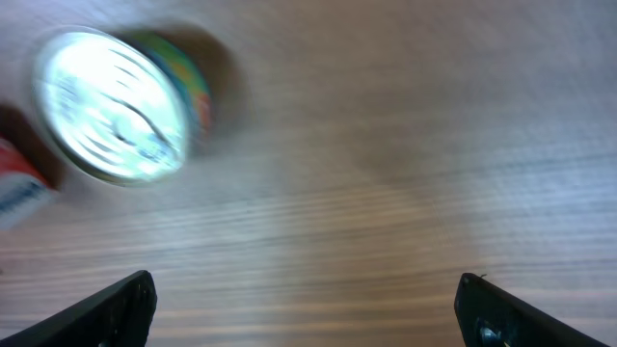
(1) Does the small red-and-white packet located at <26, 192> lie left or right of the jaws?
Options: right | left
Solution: left
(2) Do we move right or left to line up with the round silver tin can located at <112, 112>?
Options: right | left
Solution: left
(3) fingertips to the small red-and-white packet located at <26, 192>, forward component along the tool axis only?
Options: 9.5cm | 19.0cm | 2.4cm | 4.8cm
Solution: 9.5cm
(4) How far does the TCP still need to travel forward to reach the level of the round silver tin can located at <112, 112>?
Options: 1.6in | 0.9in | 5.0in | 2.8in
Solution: 2.8in
